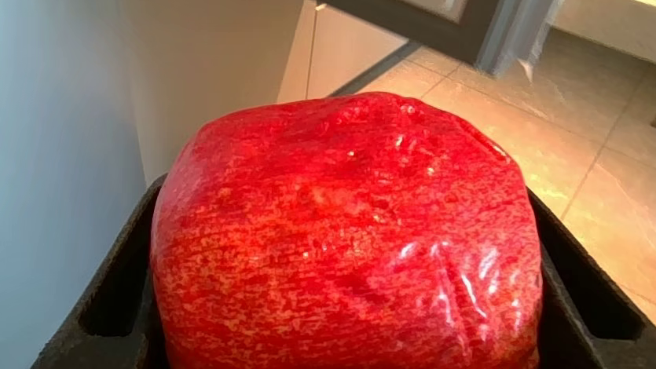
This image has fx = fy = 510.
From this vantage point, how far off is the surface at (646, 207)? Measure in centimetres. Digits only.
158.8
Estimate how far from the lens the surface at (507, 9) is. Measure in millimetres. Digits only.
354
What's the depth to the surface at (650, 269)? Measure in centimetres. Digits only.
141.6
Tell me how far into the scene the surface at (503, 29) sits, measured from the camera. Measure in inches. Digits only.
14.3
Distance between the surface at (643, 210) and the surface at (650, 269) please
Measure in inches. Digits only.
9.3
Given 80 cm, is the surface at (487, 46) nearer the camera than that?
Yes.
